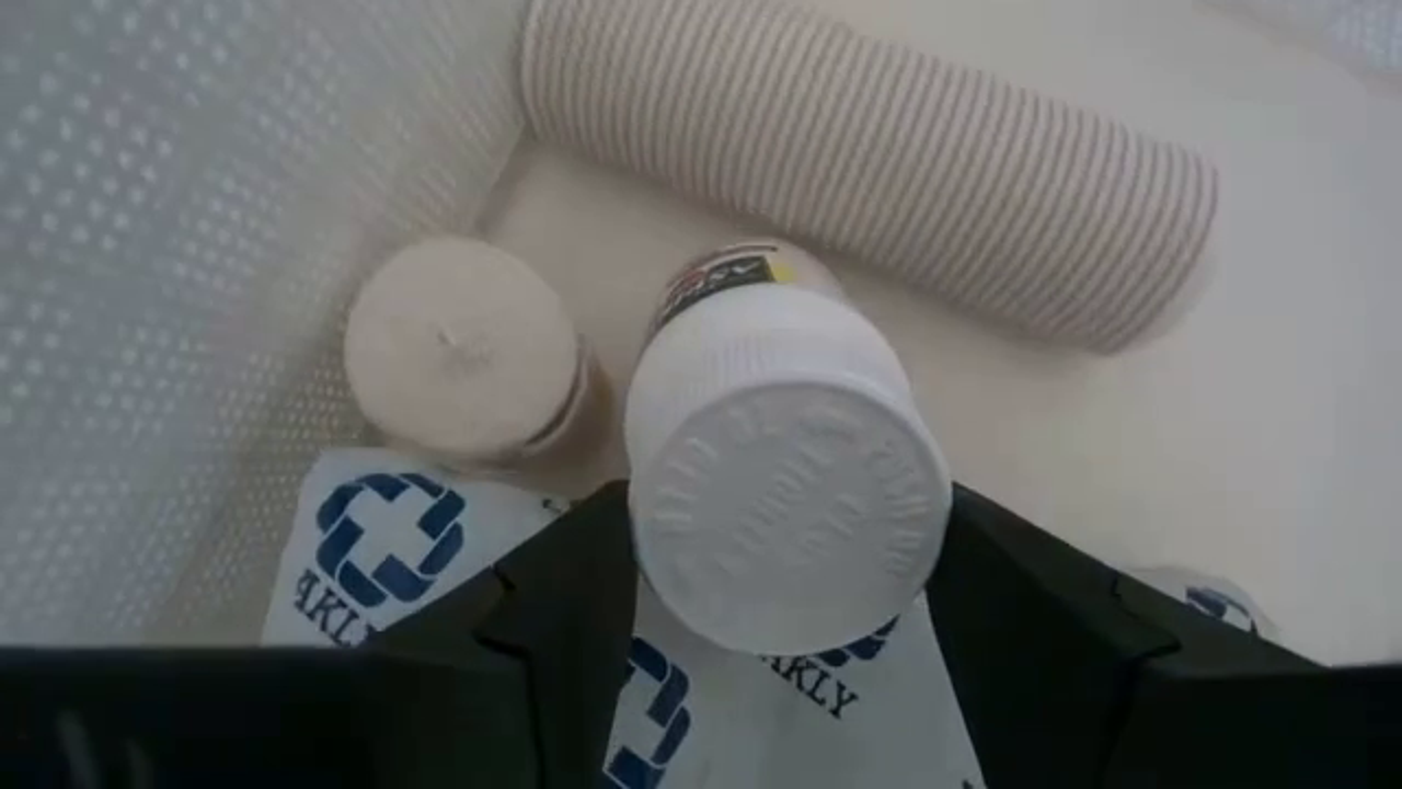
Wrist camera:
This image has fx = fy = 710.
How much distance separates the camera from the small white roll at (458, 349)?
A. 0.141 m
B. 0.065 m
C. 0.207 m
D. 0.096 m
A. 0.141 m
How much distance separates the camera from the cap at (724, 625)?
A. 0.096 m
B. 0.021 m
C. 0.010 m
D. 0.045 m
A. 0.096 m
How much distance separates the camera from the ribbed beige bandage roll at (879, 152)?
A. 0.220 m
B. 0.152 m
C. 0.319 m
B. 0.152 m
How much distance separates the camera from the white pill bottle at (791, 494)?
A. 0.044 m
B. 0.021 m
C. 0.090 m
C. 0.090 m
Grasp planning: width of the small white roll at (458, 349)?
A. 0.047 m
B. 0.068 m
A. 0.047 m
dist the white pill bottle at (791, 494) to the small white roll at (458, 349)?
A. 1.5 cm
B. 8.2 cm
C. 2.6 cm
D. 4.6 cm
B. 8.2 cm
